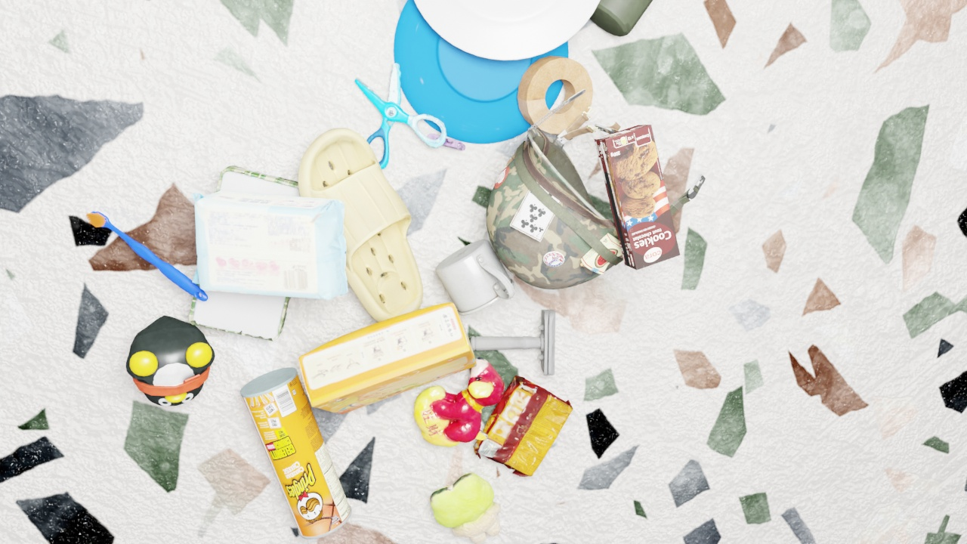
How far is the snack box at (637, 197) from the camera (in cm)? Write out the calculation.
Opposite edges: (623, 130), (654, 264)
Real span across the view ≈ 14.4 cm
Span in pixels = sqrt((654 - 623)^2 + (264 - 130)^2) = 138 px
Focal length ≈ 690 px
Depth = focal length * real span / span in pixels = 690 * 14.4 / 138 = 72.0 cm
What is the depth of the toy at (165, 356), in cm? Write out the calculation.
Opposite edges: (145, 327), (195, 396)
Real span across the view ≈ 10.5 cm
Span in pixels = sqrt((195 - 145)^2 + (396 - 327)^2) = 85 px
Depth = focal length * real span / span in pixels = 690 * 10.5 / 85 = 85.2 cm
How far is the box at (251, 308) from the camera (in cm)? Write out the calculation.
Opposite edges: (270, 175), (234, 333)
Real span across the view ≈ 20.3 cm
Span in pixels = sqrt((270 - 234)^2 + (333 - 175)^2) = 162 px
Depth = focal length * real span / span in pixels = 690 * 20.3 / 162 = 86.5 cm
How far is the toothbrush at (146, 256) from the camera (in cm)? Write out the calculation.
Opposite edges: (88, 213), (208, 298)
Real span across the view ≈ 17.8 cm
Span in pixels = sqrt((208 - 88)^2 + (298 - 213)^2) = 147 px
Depth = focal length * real span / span in pixels = 690 * 17.8 / 147 = 83.6 cm
